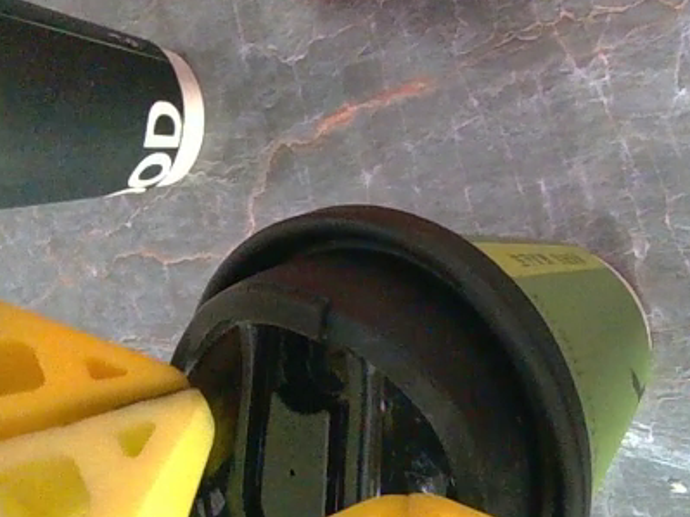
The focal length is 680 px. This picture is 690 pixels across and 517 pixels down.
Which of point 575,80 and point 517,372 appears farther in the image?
point 575,80

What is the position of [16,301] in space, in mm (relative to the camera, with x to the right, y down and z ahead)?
(-189, 25, 409)

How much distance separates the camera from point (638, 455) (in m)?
0.199

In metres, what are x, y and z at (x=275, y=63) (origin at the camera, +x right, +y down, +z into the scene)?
(-0.027, -0.077, 0.271)

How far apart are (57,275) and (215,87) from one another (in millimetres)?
156

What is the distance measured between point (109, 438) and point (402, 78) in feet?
0.560

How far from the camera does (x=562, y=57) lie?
201 mm

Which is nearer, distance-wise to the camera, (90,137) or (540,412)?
(540,412)

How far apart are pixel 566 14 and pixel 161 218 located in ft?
0.665

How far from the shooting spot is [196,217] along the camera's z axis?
0.308 metres

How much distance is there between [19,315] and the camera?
0.384ft

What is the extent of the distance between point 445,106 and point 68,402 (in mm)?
161

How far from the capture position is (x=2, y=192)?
0.241 metres

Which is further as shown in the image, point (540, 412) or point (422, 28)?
point (422, 28)

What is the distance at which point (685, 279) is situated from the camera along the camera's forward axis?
18.6 cm

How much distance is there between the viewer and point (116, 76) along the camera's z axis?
25.9 cm

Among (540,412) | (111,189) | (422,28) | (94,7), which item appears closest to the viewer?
(540,412)

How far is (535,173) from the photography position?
8.28 inches

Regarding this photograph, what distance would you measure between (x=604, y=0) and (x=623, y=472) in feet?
0.471

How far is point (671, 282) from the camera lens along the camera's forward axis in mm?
188

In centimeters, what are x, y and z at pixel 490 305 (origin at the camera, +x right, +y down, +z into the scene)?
(2.3, 0.7, 10.4)

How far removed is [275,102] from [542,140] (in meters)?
0.113

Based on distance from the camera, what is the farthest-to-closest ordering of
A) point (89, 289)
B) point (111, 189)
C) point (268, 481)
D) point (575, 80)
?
point (89, 289), point (111, 189), point (575, 80), point (268, 481)
